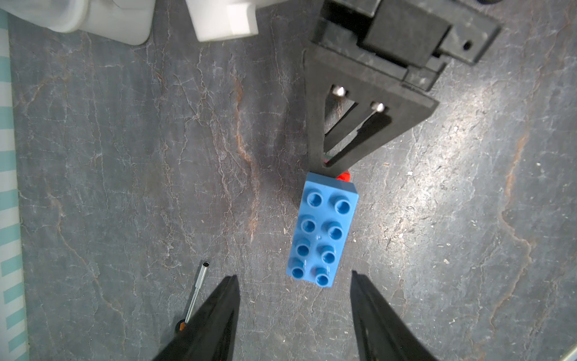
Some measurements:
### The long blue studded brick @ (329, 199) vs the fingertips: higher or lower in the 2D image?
Higher.

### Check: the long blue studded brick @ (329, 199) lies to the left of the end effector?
No.

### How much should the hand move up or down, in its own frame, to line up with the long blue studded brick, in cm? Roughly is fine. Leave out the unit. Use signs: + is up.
2

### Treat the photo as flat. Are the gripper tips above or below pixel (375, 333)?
Above.

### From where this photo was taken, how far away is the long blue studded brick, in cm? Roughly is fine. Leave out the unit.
12

